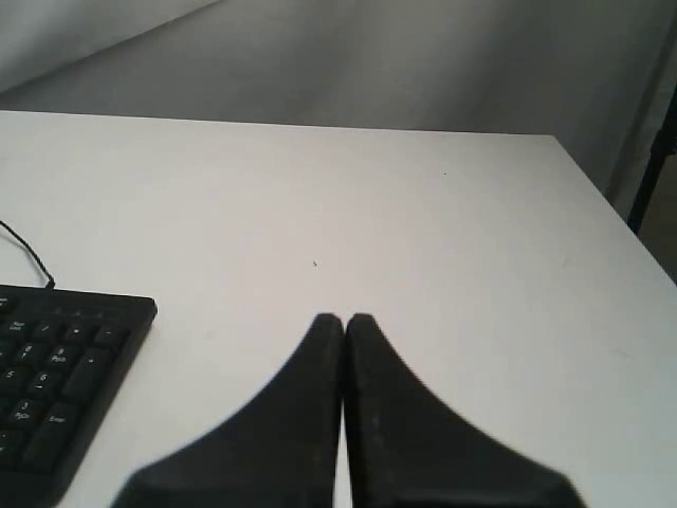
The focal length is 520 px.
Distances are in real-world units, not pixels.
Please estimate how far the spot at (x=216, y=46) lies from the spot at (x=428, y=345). It's about 26.6 inches.
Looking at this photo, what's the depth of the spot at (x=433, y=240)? It's 18.4 inches away.
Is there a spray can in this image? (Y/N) N
